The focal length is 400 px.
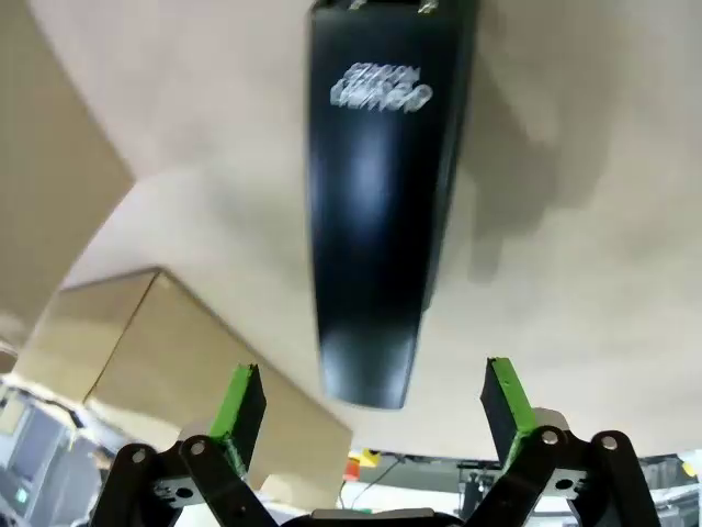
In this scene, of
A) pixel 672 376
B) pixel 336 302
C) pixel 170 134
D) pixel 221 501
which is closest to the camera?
pixel 221 501

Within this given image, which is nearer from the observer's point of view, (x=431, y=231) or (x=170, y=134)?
(x=431, y=231)

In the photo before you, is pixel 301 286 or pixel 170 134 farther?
pixel 301 286

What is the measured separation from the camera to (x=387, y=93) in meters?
0.065

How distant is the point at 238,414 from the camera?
0.359 feet

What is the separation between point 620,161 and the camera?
0.093 meters

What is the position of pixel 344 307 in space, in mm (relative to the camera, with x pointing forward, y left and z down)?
(99, 2, 9)

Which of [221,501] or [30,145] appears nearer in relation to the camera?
[221,501]

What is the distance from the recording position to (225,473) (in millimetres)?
83

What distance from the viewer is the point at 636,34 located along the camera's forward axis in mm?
65

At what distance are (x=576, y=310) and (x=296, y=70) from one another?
136mm

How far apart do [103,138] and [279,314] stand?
11.9 centimetres

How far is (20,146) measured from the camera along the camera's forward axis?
0.103 meters

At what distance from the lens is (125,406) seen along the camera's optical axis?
162mm

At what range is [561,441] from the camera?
88 mm

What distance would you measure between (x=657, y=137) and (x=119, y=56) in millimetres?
166

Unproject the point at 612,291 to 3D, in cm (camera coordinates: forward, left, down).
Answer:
(13.1, -10.1, 0.8)

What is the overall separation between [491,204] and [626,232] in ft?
0.160

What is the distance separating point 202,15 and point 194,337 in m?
0.167

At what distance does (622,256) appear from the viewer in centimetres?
11.7

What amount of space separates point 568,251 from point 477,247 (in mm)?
33

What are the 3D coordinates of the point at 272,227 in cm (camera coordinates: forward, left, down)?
(15.0, 3.0, -1.7)

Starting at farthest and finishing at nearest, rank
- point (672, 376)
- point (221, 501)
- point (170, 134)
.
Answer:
point (672, 376)
point (170, 134)
point (221, 501)
